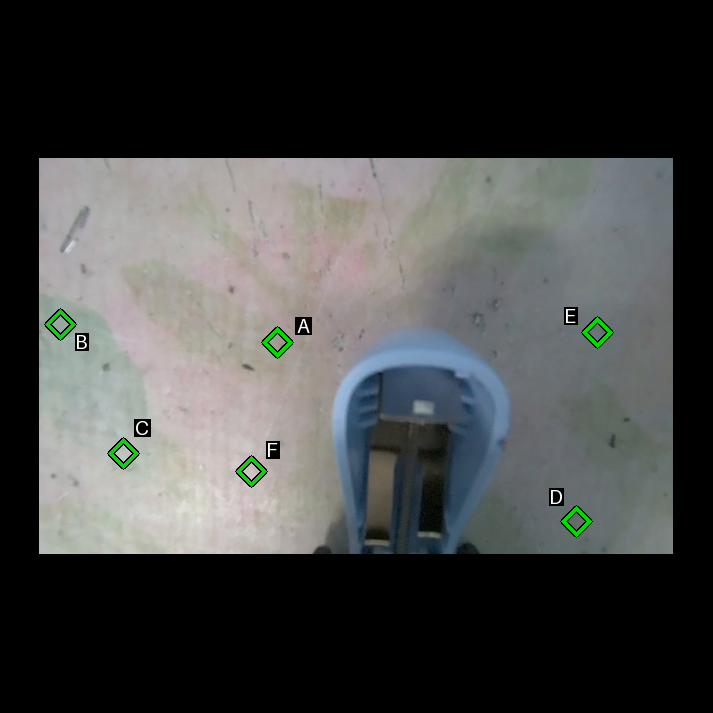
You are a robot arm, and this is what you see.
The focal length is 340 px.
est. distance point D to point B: 6 inches
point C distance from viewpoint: 4 inches
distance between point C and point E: 5 inches
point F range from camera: 4 inches
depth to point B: 4 inches
